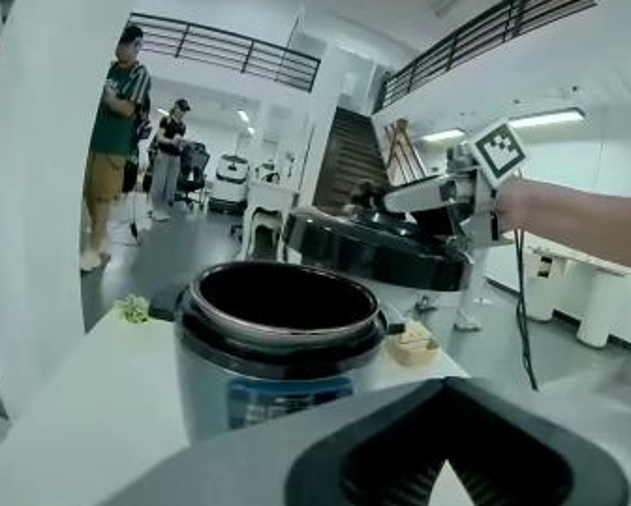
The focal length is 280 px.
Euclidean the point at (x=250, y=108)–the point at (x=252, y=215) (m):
4.54
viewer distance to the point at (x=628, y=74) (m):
1.19
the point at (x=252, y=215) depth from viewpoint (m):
2.74
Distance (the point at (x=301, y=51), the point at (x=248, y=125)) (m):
2.00
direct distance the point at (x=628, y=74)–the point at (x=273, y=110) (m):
6.11
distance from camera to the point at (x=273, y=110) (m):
5.95
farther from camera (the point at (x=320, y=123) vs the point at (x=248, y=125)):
point at (x=248, y=125)
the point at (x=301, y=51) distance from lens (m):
5.61
